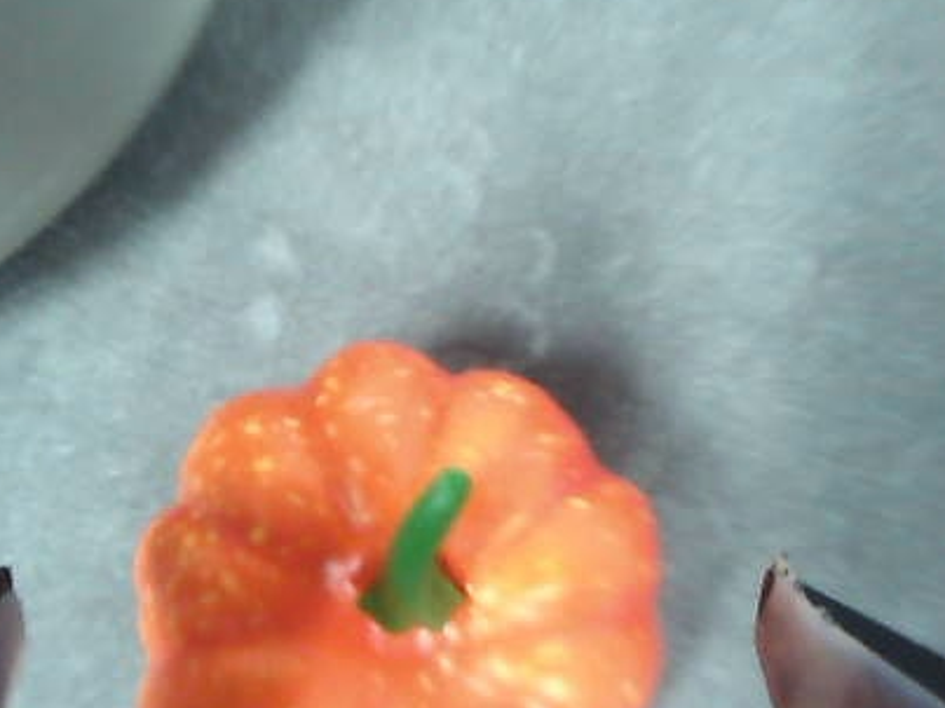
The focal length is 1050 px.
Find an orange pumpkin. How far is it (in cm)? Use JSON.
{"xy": [404, 664], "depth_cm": 14.6}
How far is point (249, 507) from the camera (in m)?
0.154
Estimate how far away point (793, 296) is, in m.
0.201
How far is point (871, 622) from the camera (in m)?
0.117
